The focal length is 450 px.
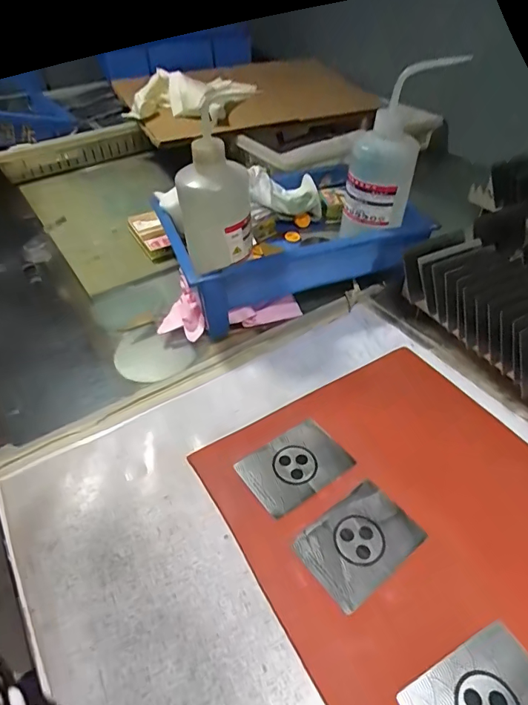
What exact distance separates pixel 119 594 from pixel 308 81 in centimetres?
111.7

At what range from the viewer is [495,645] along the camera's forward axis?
287 millimetres

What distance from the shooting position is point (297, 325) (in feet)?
1.740

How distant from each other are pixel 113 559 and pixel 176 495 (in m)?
0.065

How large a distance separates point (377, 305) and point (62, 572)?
0.426 metres

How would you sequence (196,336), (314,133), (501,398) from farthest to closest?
1. (314,133)
2. (196,336)
3. (501,398)

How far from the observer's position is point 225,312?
508 millimetres

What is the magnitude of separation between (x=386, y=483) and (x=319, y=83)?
105.5 centimetres

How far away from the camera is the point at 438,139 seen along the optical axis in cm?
95.9

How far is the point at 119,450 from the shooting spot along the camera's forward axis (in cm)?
40.8

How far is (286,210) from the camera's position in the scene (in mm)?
609

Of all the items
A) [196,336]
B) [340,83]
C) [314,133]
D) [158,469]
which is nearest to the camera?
[158,469]

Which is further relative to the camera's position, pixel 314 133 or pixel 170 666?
pixel 314 133

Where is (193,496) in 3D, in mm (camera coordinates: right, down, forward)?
(-58, 118, 370)

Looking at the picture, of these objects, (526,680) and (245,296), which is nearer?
(526,680)

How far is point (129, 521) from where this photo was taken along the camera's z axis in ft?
1.173

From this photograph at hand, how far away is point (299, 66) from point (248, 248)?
2.468 feet

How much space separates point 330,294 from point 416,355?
0.445 ft

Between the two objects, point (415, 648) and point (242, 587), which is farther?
point (242, 587)

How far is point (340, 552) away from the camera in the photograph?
33.0 cm

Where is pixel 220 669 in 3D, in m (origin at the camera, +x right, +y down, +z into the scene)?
(-0.028, 0.202, 0.285)

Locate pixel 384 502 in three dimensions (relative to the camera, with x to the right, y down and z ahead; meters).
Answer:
(0.096, 0.119, 0.358)

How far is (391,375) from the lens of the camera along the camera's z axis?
0.469 metres
